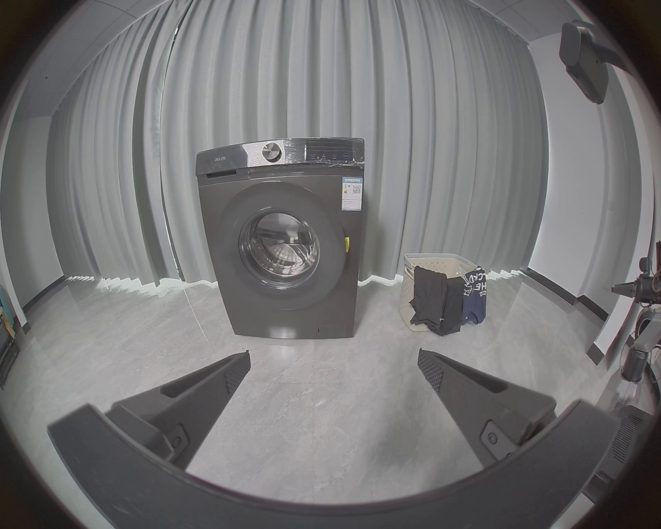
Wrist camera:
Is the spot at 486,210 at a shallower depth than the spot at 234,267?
No.
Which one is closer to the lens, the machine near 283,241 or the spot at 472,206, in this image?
machine near 283,241
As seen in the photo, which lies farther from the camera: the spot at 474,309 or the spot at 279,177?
spot at 474,309
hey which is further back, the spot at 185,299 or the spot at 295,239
spot at 185,299
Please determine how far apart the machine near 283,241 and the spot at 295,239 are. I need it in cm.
5.0
